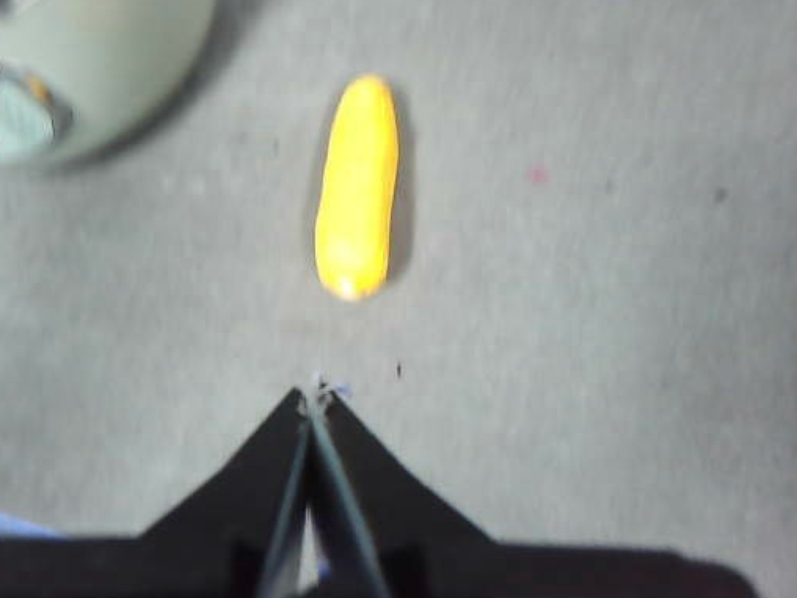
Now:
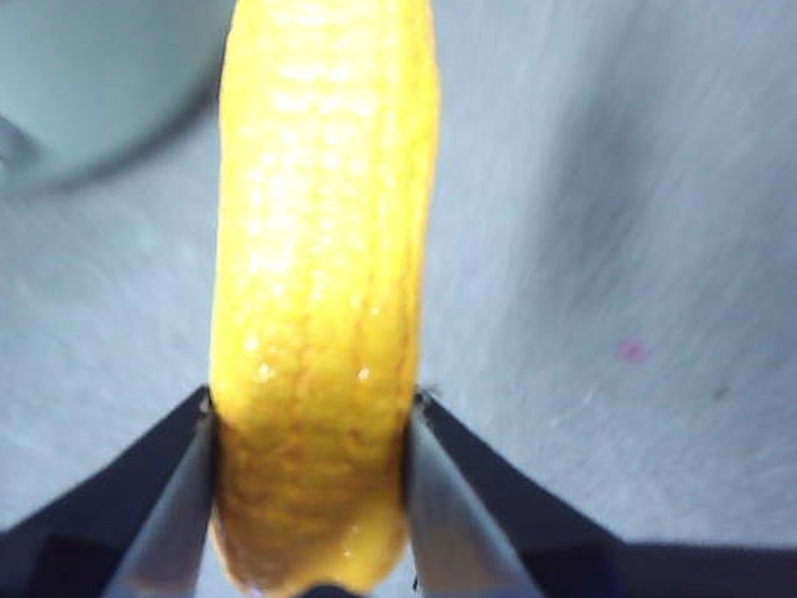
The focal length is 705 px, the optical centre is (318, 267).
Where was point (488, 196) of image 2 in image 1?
[414, 96]
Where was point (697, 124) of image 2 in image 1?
[558, 14]
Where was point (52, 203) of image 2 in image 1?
[96, 173]
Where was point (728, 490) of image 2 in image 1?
[628, 253]
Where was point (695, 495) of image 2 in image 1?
[603, 262]
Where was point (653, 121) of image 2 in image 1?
[525, 19]
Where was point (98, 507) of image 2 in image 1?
on the gripper
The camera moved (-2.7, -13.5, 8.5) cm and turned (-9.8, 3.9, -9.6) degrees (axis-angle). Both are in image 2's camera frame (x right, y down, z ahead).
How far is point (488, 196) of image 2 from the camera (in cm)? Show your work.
Same point in image 1: (414, 96)
Lens distortion: small
With the camera's turn undone = (414, 96) rotated by (9.8, -3.9, 9.6) degrees = (408, -20)
Shift in y = -20 - 196 = -216 px
Pixels from centre = -20 - 267 = -287 px
Depth = (focal length × move down - pixels from centre × move ahead) / shift = (705 × (-13.5) - (-287) × 8.5) / (-216) = (-9517.5 - (-2439.5)) / (-216) = -7078 / (-216) = 32.8 cm
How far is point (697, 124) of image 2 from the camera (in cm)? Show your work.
Same point in image 1: (558, 14)
Lens distortion: small
With the camera's turn undone = (558, 14) rotated by (9.8, -3.9, 9.6) degrees = (572, -80)
Shift in y = -80 - 124 = -204 px
Pixels from centre = -80 - 267 = -347 px
Depth = (focal length × move down - pixels from centre × move ahead) / shift = (705 × (-13.5) - (-347) × 8.5) / (-204) = (-9517.5 - (-2949.5)) / (-204) = -6568 / (-204) = 32.2 cm
